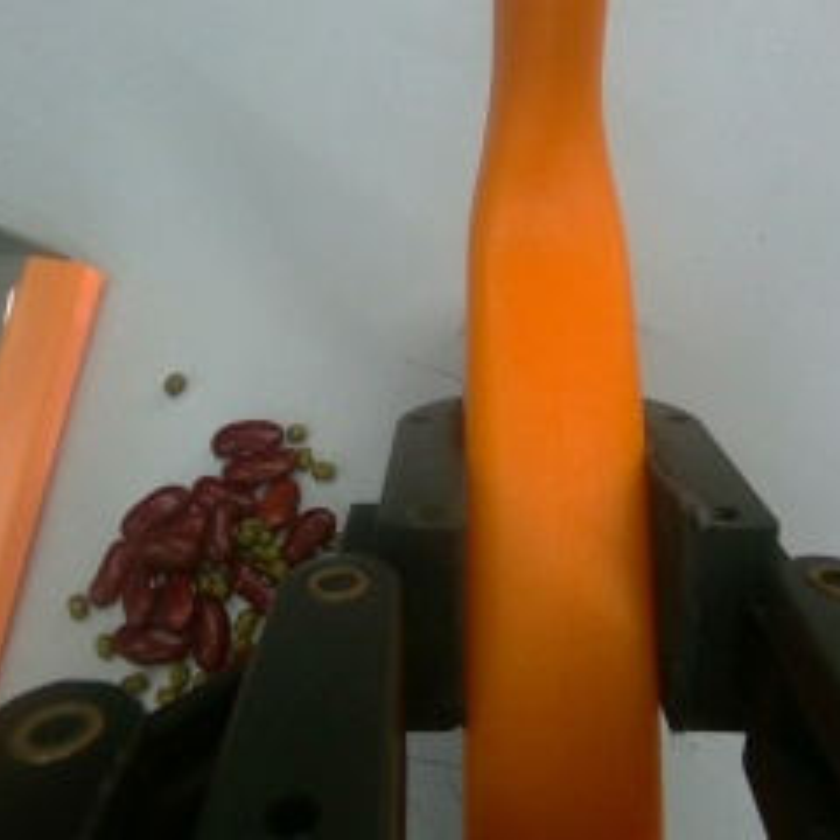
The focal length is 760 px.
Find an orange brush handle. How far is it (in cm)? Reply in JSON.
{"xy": [561, 642], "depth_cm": 8.2}
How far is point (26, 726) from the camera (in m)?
0.06
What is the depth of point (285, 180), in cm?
20.4
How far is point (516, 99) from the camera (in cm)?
10.8
